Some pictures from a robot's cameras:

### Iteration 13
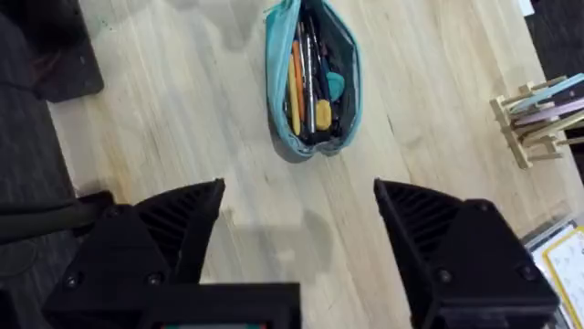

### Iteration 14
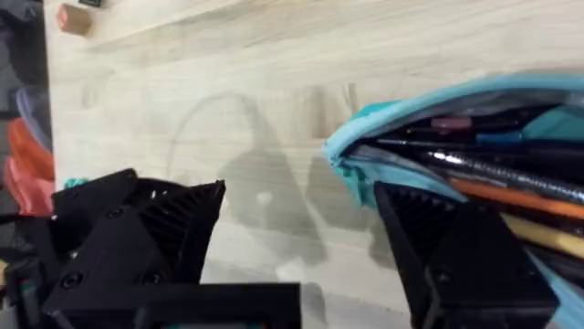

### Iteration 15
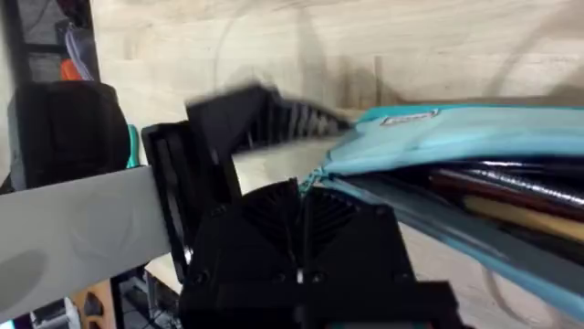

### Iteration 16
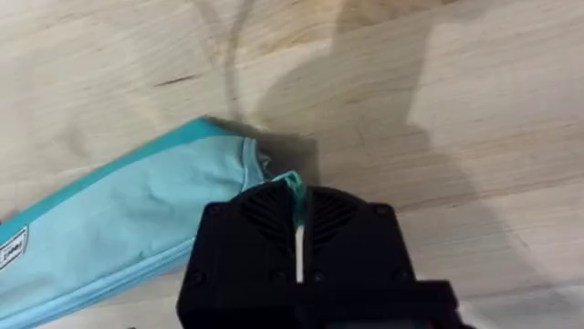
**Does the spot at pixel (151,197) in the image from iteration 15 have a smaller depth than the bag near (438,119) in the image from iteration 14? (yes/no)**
Yes.

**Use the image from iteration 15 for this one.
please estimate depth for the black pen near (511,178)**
Roughly 21.1 cm.

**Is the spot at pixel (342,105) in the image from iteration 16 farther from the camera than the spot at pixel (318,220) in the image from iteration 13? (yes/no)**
No.

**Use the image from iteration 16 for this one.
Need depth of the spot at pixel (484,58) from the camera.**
Roughly 21.1 cm.

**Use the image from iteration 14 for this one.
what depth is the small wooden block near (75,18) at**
Roughly 49.3 cm.

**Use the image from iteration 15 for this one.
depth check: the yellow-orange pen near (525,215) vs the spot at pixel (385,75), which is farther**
The spot at pixel (385,75).

